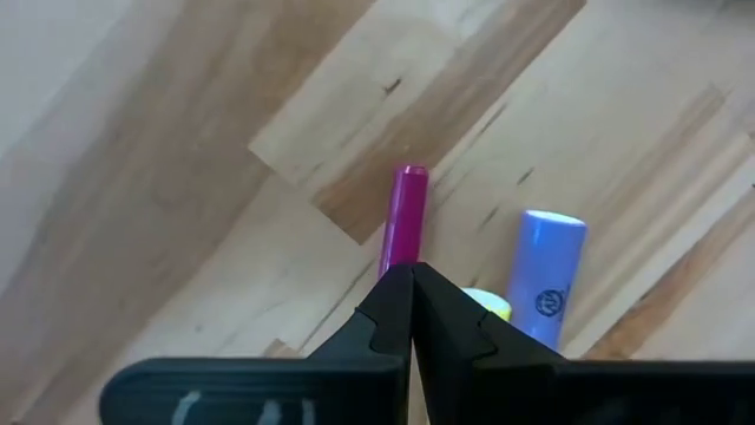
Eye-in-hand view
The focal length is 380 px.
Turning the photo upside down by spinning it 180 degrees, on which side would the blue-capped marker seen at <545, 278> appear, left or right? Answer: Left
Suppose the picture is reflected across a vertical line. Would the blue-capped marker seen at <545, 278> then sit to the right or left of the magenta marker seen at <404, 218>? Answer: Left
